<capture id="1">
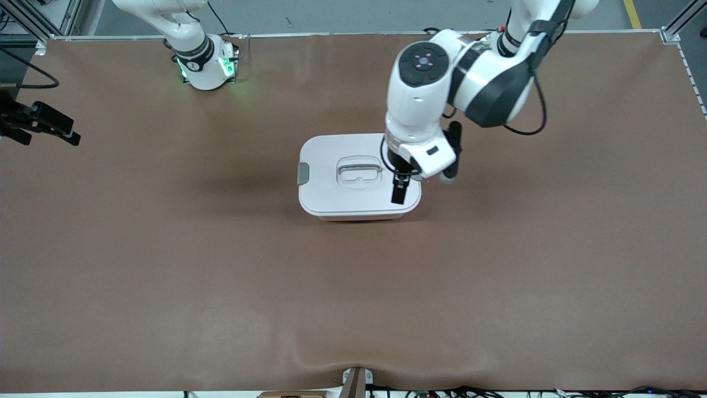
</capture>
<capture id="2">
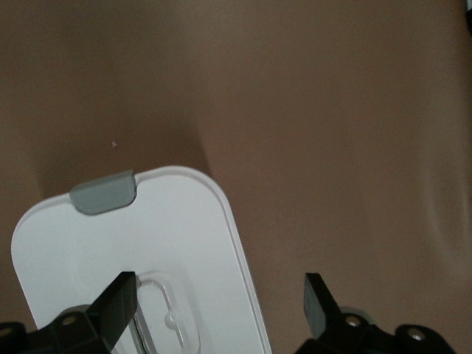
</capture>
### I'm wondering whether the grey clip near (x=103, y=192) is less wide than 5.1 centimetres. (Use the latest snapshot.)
Yes

